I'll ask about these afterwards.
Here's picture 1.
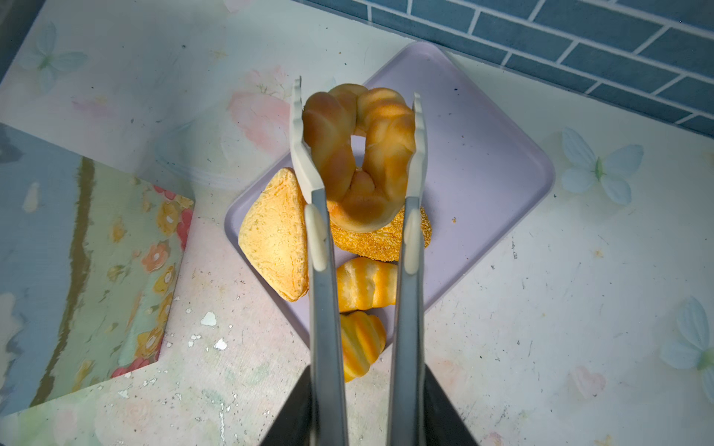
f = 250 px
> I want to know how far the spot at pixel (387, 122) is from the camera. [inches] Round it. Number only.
6
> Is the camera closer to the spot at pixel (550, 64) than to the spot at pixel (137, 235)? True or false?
false
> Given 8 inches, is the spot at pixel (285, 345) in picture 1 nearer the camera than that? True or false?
false
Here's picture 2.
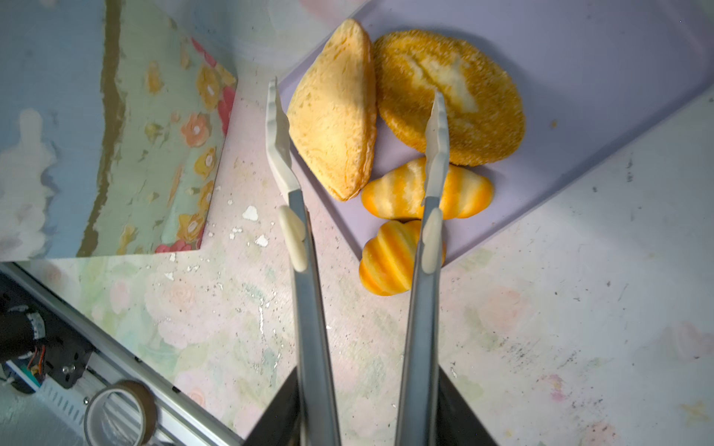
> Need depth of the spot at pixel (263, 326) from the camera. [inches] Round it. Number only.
12
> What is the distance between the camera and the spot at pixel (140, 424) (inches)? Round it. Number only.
14
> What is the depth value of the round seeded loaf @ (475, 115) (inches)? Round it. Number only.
9
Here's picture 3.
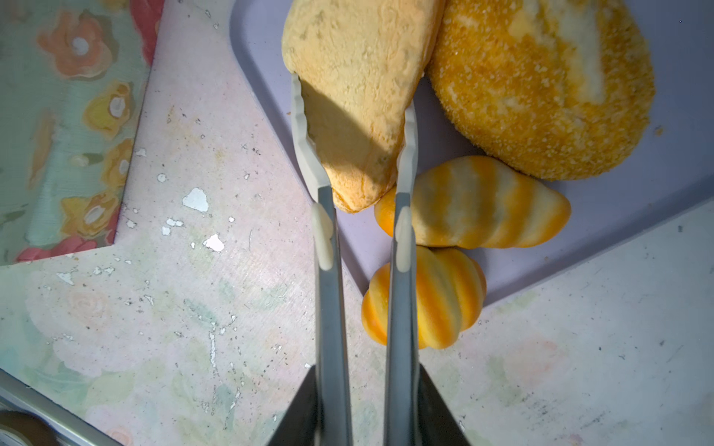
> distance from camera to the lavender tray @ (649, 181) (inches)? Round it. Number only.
7
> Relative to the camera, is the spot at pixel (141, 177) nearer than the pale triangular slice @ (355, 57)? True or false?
false
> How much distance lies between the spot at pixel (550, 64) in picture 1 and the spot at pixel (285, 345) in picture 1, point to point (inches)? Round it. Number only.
20
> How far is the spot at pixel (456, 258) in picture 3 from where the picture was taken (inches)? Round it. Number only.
7
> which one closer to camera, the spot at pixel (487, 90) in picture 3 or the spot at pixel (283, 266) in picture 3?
spot at pixel (487, 90) in picture 3
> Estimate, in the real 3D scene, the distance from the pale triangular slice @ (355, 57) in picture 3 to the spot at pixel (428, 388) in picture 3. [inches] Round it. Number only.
5
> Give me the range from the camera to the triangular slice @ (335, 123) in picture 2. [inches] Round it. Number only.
10
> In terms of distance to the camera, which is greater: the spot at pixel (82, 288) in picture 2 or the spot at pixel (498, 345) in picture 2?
spot at pixel (82, 288) in picture 2
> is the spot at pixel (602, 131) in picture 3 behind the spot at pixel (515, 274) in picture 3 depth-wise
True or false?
false
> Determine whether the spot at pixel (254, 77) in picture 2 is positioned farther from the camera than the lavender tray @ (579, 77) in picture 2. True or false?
true
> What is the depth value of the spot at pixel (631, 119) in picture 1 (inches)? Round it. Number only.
13
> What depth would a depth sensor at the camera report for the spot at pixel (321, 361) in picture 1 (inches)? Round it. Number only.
3
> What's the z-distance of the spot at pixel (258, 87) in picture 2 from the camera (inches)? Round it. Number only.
12
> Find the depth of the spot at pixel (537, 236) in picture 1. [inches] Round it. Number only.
13
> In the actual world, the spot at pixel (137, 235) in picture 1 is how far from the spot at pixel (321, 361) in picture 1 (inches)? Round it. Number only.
12
